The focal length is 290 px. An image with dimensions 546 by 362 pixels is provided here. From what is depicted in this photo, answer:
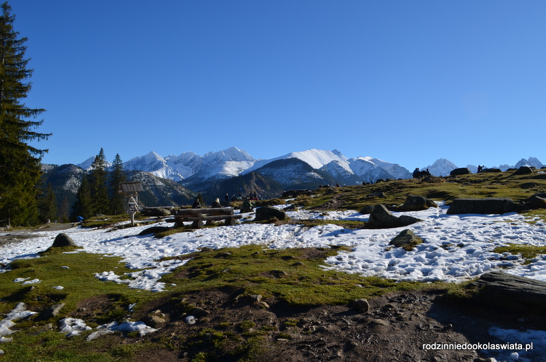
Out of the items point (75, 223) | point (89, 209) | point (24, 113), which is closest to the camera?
point (24, 113)

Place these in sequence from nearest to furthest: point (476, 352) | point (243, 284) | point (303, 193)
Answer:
point (476, 352)
point (243, 284)
point (303, 193)

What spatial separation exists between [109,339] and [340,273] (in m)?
7.24

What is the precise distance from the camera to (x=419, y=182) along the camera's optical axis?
154 feet

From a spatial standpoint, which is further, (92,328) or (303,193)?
(303,193)

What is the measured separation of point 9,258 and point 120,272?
10622mm

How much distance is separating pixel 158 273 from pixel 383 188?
3948cm

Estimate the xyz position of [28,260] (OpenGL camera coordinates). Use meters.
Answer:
(-11.86, -3.88, -14.18)

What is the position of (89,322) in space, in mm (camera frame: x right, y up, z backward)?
(-4622, -3566, -7375)

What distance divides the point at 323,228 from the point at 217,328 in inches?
535

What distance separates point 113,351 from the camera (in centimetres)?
582

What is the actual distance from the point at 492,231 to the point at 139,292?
15.4 meters

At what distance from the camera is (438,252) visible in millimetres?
11562

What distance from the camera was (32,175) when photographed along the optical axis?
2923cm

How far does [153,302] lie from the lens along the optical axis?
27.3ft

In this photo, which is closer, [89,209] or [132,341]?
[132,341]

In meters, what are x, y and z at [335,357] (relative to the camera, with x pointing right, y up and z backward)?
(1.12, -3.18, -5.26)

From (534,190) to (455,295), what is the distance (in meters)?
31.6

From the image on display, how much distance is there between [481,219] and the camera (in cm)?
1705

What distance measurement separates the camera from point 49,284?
10.3 m

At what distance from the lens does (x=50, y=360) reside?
17.9 ft

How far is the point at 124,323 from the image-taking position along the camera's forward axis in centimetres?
704

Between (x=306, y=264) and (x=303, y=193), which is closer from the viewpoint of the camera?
(x=306, y=264)
